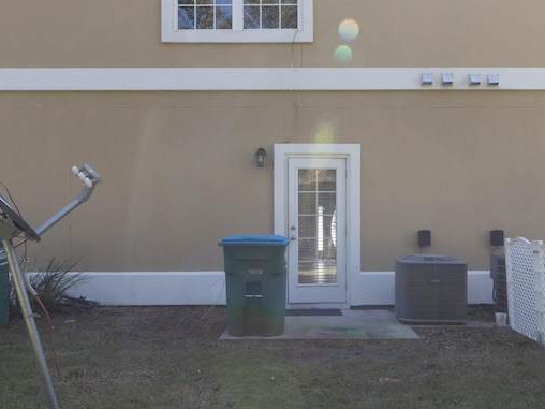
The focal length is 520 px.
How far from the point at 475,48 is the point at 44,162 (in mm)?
6790

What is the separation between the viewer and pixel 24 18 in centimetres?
802

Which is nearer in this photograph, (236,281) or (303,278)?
(236,281)

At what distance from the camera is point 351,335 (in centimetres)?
620

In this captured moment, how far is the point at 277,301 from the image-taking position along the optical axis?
614cm

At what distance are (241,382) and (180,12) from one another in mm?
5802

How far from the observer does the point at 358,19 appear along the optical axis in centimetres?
781

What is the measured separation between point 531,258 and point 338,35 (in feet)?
13.9

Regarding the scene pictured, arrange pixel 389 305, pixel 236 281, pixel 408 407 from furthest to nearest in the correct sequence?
pixel 389 305
pixel 236 281
pixel 408 407

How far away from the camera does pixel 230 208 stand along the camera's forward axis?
7924mm

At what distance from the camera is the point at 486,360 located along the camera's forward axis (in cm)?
510

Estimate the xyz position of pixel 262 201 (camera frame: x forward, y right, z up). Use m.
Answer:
(7.89, -0.15, 0.05)

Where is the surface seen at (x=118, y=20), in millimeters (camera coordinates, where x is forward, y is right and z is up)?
(7959, -2325, 2776)

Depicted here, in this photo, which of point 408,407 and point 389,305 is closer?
point 408,407

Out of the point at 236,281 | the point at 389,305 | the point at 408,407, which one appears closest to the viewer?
the point at 408,407

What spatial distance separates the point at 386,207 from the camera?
782 cm

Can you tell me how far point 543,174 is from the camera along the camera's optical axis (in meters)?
7.72

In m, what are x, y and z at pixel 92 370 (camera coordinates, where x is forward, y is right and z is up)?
(4.93, -1.69, -1.57)

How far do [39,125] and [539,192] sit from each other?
25.2 feet

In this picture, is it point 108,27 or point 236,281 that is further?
point 108,27

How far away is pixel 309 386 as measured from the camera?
14.6 ft

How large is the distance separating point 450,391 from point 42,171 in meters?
6.58

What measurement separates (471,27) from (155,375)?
261 inches
